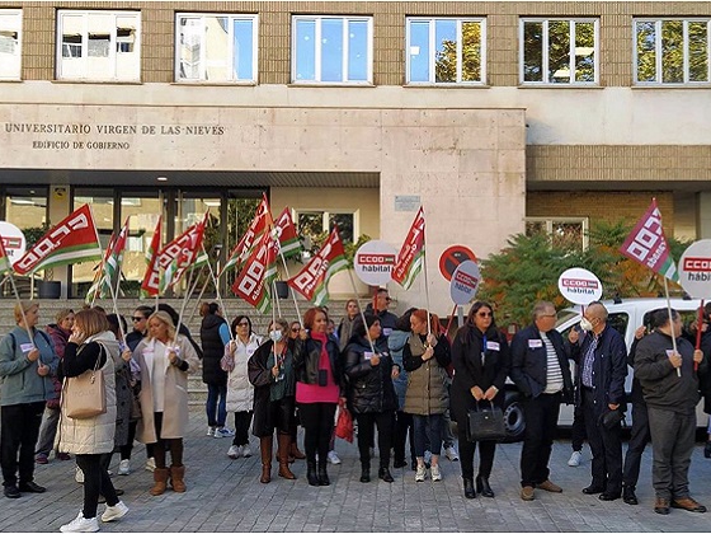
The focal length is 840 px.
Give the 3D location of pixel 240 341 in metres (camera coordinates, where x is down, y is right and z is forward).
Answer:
(0.97, -1.50, 10.86)

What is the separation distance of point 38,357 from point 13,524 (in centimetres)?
185

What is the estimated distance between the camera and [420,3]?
69.1ft

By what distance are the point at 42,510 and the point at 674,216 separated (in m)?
19.7

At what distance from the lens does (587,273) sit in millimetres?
11186

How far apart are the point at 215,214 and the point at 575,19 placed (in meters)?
10.7

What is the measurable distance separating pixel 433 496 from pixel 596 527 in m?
1.68

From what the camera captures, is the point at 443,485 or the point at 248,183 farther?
the point at 248,183

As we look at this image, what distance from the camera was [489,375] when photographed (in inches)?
324

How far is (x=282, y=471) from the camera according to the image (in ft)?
29.7

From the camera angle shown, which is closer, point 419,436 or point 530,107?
point 419,436

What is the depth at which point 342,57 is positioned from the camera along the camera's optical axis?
827 inches

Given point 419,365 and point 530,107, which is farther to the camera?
point 530,107

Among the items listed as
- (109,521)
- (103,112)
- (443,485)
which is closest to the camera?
(109,521)

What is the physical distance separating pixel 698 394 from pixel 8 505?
651cm

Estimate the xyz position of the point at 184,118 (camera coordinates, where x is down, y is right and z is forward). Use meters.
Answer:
(-3.56, -4.10, 20.01)

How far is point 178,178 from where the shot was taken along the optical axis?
2132 centimetres

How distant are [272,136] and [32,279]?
7378 mm

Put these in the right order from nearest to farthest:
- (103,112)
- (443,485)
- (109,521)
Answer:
(109,521) → (443,485) → (103,112)

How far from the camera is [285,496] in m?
8.16

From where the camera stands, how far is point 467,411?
824 centimetres

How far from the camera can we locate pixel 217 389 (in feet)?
39.0

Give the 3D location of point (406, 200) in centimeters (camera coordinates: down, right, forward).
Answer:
(-159, 123, 1999)
